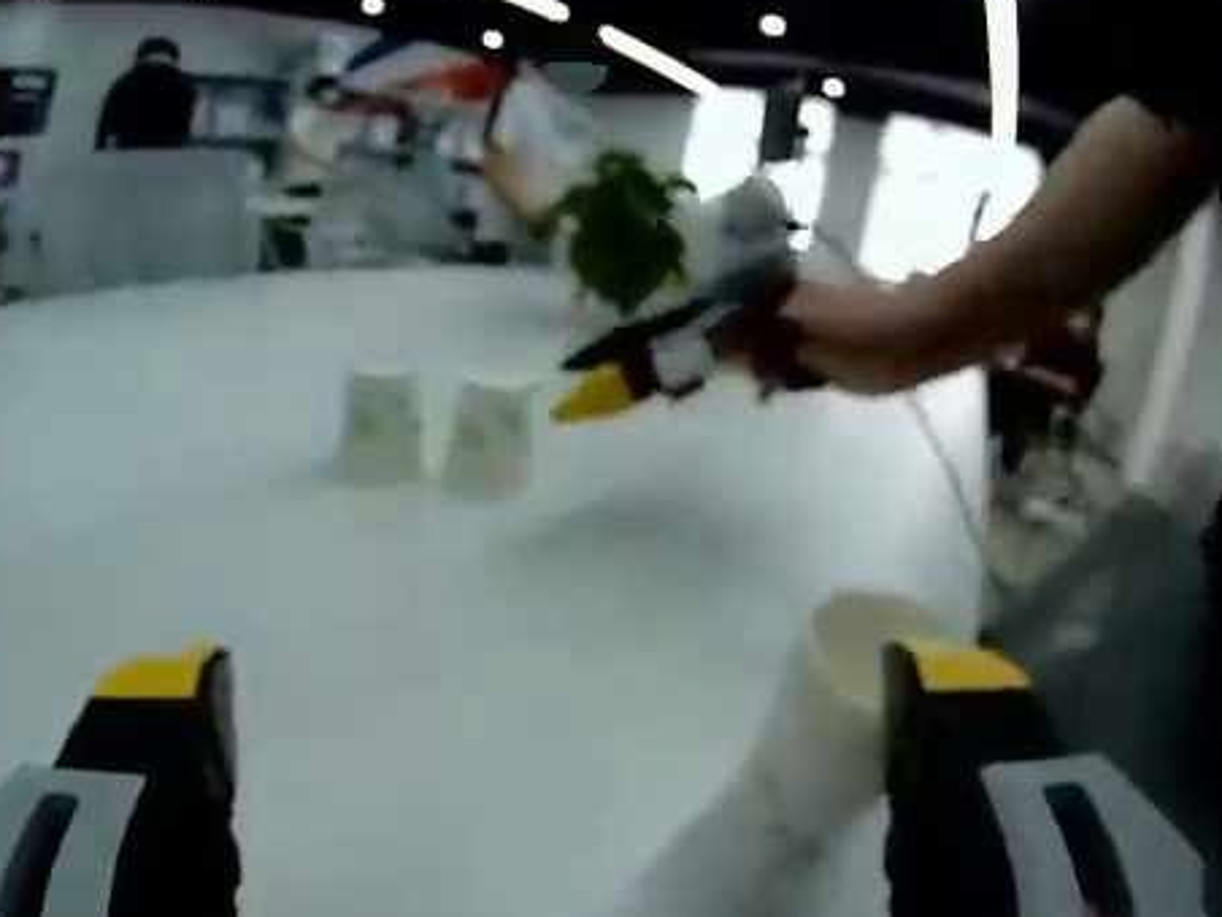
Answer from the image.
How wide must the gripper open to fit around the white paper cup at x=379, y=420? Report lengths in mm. 57
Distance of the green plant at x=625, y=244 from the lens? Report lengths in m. 0.808
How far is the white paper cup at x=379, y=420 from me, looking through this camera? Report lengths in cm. 38.7
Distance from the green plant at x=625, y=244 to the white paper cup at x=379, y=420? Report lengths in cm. 54.0
